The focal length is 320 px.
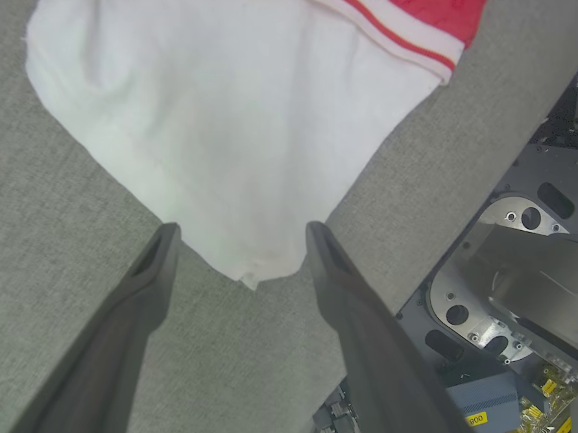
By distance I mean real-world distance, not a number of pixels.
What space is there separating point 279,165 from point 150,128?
57 millimetres

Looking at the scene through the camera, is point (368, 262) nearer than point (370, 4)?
No

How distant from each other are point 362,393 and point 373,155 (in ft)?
0.36

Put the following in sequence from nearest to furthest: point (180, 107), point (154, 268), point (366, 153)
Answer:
point (154, 268)
point (180, 107)
point (366, 153)

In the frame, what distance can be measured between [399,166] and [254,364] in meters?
0.12

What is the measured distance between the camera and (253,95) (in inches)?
5.23

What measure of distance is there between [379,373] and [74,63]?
5.66 inches

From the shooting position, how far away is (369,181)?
154 mm

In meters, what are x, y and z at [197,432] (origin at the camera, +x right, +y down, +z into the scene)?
(-0.047, 0.112, 0.160)

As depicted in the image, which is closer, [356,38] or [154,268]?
[154,268]

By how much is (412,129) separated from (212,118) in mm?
93

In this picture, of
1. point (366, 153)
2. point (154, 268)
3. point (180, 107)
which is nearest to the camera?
point (154, 268)

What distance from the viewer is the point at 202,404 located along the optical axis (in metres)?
0.16

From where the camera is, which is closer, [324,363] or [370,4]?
[370,4]

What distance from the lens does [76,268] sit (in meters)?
0.13

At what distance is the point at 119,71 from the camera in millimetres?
118

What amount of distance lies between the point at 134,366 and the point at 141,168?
0.275 feet

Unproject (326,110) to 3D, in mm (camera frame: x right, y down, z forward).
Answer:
(16, -47, 142)

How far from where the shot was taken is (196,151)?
13.2 cm

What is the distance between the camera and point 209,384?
15.6 cm

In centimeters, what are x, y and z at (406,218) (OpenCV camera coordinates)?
(5.7, 0.1, 16.2)

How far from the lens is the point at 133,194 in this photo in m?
0.13

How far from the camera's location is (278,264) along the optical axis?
0.494ft
